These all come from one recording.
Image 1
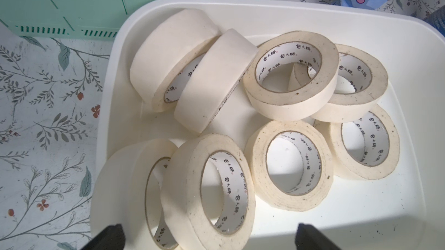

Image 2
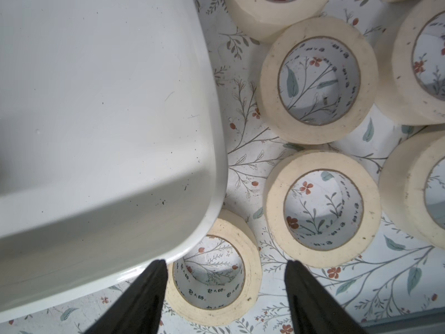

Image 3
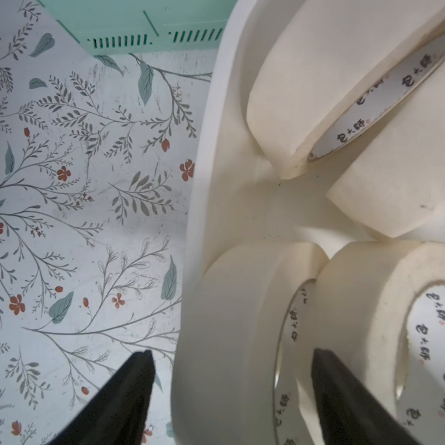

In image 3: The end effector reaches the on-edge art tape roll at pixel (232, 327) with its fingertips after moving 0.1 cm to the right, 1.5 cm up and 0.2 cm forward.
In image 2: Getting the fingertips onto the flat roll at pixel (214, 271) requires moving 2.0 cm to the left, 13.8 cm down and 9.8 cm forward.
